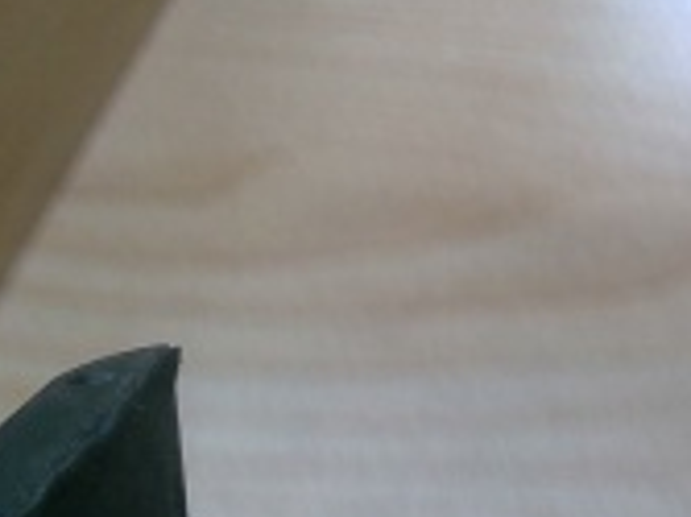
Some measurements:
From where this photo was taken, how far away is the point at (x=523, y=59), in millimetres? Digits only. 176
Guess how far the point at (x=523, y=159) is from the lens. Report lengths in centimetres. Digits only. 16.1
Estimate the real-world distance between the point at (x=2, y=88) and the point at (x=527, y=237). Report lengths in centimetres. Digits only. 9.0
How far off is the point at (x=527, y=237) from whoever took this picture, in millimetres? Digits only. 150
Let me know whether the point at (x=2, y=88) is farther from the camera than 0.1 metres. Yes
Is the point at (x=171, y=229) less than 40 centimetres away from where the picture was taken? Yes
